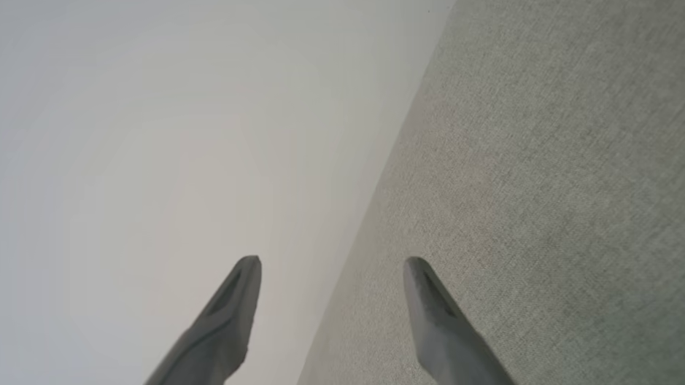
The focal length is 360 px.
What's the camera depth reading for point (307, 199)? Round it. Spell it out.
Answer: Sixty-four centimetres.
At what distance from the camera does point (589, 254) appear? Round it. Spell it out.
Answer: Fourteen centimetres.
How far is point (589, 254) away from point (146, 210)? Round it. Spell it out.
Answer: Sixty-three centimetres.
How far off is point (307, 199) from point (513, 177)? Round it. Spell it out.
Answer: Forty-eight centimetres.
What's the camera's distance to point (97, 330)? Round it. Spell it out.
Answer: Sixty-four centimetres.
